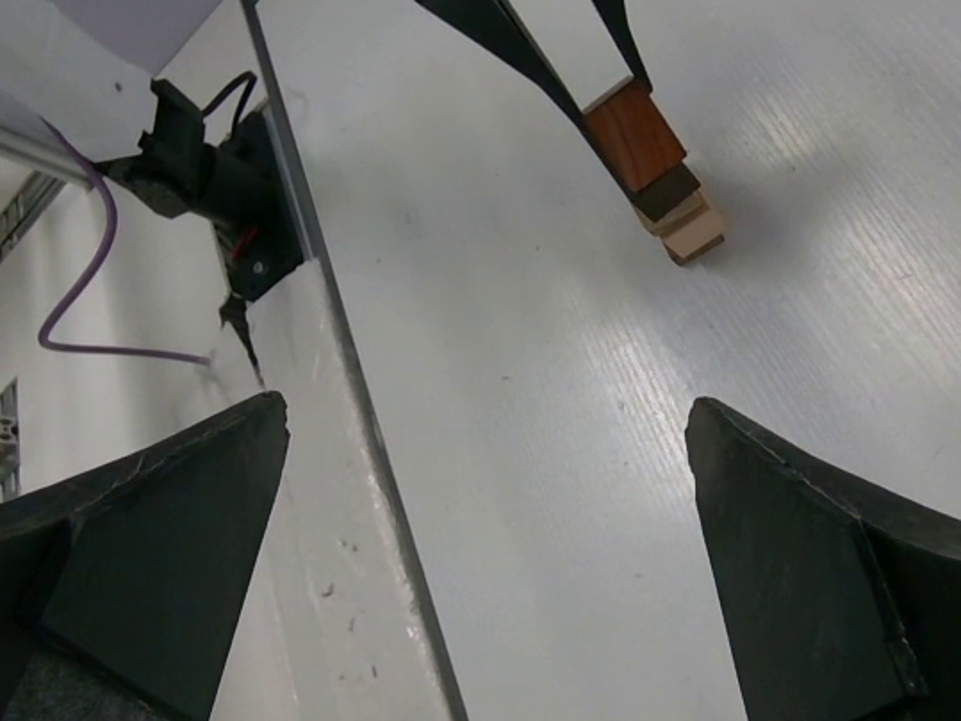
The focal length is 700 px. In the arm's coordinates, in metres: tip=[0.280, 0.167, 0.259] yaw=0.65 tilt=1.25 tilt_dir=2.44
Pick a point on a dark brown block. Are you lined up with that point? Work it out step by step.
Dark brown block: at (628, 127)
Where the gripper would land if lowered vertically: (775, 489)
Offset right in the image ≈ -0.021 m
Offset up in the image ≈ 0.151 m
Image right, in the arm's axes = (cos(yaw), sin(yaw)) = (cos(0.65), sin(0.65)) = (0.796, 0.605)
Image up, in the arm's axes = (-sin(yaw), cos(yaw)) = (-0.605, 0.796)
Move = offset right * image right + offset up * image up = -0.021 * (0.796, 0.605) + 0.151 * (-0.605, 0.796) = (-0.108, 0.107) m
New position = tip + move = (0.280, 0.167) + (-0.108, 0.107) = (0.172, 0.274) m
Length of the move = sqrt((-0.108)^2 + 0.107^2) = 0.152 m
Lined up (within 0.02 m)? 0.152 >= 0.02, so no
